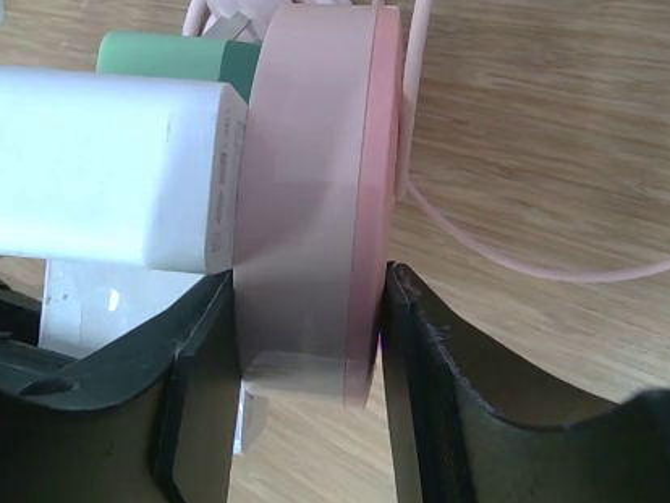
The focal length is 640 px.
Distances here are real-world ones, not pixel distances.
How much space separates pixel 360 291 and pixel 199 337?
0.120 feet

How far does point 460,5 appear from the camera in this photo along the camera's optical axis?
0.696 ft

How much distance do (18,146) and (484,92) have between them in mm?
155

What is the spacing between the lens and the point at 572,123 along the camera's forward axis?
197 millimetres

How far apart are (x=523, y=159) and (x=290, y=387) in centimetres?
11.7

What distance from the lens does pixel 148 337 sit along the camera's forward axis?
97mm

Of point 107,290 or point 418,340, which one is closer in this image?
point 418,340

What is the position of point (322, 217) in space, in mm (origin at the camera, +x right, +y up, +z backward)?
(-2, 6, -119)

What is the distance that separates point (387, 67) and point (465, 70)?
101mm

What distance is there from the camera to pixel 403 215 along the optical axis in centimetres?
23.9

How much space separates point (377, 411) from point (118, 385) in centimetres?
19.7

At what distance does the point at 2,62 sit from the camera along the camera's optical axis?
40.6cm

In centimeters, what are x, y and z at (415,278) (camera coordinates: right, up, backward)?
(1.8, -0.6, -14.3)

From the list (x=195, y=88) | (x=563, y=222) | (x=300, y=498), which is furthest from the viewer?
(x=300, y=498)

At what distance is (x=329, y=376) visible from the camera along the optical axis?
5.20 inches

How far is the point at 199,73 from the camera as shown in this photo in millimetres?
136

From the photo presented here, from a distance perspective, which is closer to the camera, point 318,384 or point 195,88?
point 195,88

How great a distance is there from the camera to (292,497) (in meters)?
0.301

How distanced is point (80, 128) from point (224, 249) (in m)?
0.032

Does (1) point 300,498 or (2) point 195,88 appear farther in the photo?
(1) point 300,498

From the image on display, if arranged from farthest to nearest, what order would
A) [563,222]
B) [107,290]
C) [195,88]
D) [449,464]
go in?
[563,222]
[107,290]
[195,88]
[449,464]

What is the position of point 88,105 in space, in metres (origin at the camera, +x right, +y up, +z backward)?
(-0.041, 0.024, -0.104)

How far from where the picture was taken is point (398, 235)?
242 mm
